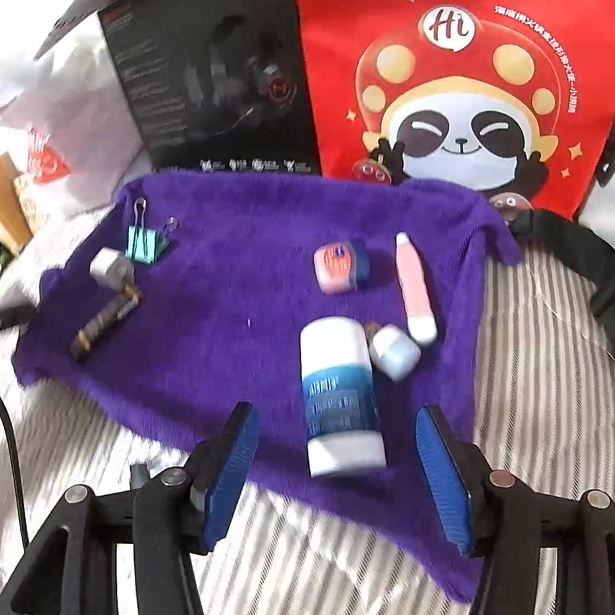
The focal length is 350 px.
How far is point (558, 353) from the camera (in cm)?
19.6
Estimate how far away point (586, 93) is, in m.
0.147
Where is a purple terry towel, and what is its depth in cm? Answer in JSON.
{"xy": [211, 337], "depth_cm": 22.0}
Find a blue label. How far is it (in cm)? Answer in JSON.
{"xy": [338, 396], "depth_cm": 15.5}
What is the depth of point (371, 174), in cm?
26.1
